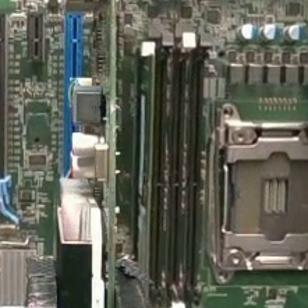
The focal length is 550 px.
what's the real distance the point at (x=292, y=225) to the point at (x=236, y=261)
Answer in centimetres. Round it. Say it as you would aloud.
four centimetres
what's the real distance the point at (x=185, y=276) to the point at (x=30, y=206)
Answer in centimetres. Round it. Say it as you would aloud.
ten centimetres
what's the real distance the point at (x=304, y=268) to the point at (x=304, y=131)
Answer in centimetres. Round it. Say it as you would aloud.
eight centimetres
